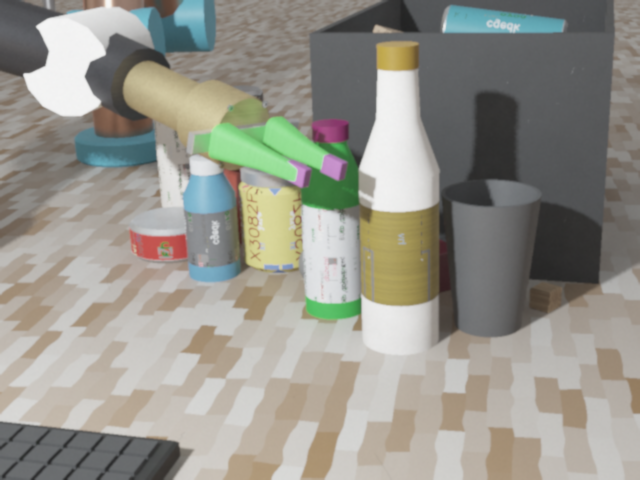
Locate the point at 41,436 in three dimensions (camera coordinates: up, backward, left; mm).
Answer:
(-124, -603, 176)

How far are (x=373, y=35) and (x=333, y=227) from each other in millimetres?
183

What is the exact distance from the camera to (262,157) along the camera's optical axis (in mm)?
645

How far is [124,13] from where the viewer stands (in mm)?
815

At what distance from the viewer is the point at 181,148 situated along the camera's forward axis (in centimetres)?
101.4

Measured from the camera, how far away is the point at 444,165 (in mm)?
853

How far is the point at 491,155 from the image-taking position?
839mm

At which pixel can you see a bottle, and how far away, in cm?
(332, 230), 77.2 cm

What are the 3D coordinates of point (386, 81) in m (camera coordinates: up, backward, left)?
(0.113, -0.681, -0.047)

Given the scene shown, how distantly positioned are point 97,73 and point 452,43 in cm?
29.8

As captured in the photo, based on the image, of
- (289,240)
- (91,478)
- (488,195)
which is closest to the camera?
(91,478)

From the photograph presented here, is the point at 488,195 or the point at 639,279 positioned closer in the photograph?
the point at 488,195

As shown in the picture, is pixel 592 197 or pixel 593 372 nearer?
pixel 593 372

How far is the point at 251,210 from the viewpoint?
2.911ft

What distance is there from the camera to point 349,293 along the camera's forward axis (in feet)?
2.60

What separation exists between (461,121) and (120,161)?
0.61 meters

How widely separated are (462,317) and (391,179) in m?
0.14

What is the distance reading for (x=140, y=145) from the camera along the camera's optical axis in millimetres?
1301
